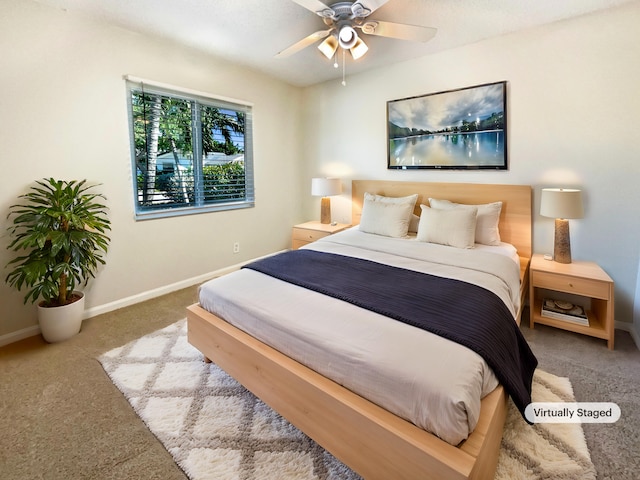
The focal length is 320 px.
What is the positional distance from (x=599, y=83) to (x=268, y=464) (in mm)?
3393

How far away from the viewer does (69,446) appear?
1527 mm

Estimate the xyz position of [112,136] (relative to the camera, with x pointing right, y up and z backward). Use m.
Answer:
(-1.80, 0.90, -2.82)

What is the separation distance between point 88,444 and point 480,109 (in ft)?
12.2

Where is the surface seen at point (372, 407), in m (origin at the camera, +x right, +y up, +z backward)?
(0.20, -0.65, -1.26)

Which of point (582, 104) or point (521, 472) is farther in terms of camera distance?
point (582, 104)

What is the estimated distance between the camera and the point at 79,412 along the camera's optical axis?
5.70 ft

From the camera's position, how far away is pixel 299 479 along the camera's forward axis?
4.48 feet

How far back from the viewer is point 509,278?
7.04 ft

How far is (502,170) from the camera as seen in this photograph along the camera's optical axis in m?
3.01

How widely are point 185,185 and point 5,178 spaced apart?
1401 mm

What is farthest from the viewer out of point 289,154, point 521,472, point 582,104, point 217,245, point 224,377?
point 289,154

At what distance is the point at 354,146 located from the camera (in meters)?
4.03

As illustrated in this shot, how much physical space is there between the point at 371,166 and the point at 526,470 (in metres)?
3.15

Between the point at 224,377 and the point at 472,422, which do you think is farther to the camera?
the point at 224,377

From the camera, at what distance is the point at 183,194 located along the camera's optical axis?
11.3ft

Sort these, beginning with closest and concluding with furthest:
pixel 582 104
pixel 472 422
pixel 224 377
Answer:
pixel 472 422 → pixel 224 377 → pixel 582 104

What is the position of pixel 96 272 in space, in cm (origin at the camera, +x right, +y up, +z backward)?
(-195, -28, -283)

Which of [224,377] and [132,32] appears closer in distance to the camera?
[224,377]

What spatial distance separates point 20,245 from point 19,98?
1.06 m

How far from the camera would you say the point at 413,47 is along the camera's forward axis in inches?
122

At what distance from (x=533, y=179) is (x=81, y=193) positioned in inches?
153

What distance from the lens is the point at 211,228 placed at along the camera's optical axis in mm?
3723
